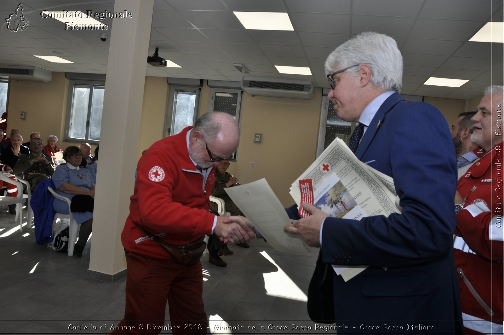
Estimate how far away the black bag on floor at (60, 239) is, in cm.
421.5
